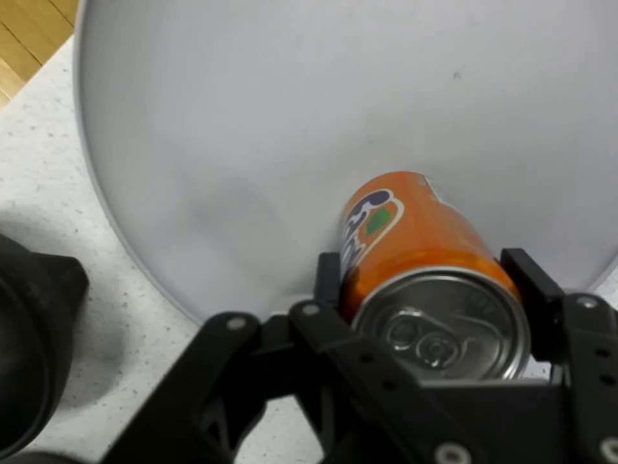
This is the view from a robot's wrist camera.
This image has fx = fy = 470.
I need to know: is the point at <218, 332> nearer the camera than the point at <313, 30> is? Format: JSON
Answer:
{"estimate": true}
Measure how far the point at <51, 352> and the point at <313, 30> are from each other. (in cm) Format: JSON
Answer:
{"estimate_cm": 18.0}
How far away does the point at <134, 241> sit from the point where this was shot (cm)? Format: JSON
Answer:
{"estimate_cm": 24.2}
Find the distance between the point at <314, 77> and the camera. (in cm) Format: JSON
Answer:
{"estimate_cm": 21.5}
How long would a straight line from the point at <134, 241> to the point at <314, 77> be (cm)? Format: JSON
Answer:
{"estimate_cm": 12.0}
